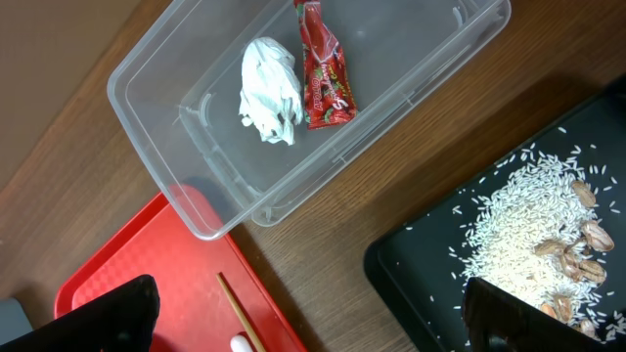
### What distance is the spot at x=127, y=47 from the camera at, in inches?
16.2 in

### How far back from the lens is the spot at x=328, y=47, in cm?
31.4 cm

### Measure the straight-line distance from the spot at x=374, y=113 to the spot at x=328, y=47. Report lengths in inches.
4.9 in

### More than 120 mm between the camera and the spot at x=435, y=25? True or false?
true

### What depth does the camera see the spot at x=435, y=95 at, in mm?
300 mm

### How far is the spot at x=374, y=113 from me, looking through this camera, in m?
0.226 m

